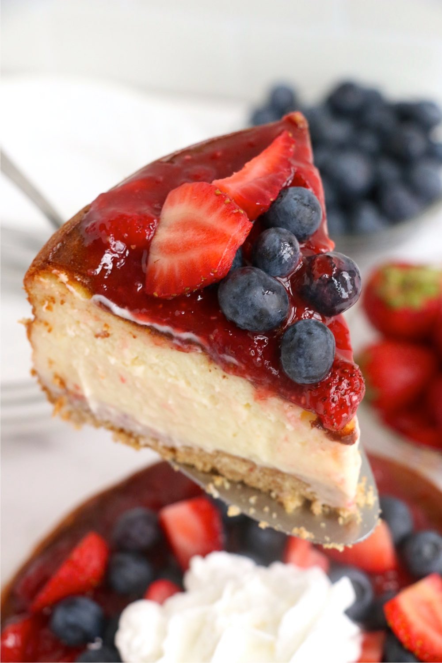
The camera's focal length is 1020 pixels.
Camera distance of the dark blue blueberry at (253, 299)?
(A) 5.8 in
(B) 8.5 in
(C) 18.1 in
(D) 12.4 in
B
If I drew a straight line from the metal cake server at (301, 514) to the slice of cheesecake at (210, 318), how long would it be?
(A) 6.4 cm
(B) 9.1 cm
A
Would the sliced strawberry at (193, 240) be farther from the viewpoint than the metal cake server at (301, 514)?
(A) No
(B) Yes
A
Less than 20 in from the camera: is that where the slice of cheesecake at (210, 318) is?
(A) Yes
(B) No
A
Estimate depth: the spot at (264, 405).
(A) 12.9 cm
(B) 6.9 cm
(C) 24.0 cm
C
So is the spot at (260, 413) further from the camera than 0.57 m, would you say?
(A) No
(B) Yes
A
